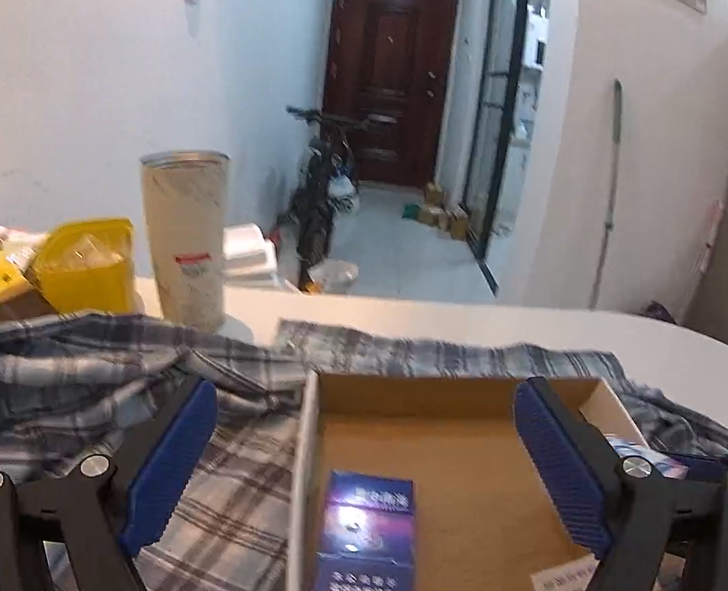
the point at (539, 297) range from camera (centimeters): 155
viewer distance to the point at (635, 35) (centimeters): 106
viewer distance to the tall beige cup at (184, 243) (centimeters): 33
distance from the tall beige cup at (184, 243) to the shallow cardboard box at (453, 390) (centimeters): 25
depth reading for the shallow cardboard box at (453, 390) (centimeters): 30
the plaid shirt at (29, 418) distance from lens (centimeters): 20
depth order the dark blue cigarette pack at (362, 552) vs the point at (409, 33) - farther: point at (409, 33)
nearer the camera, the point at (609, 407) or the point at (489, 12): point at (609, 407)
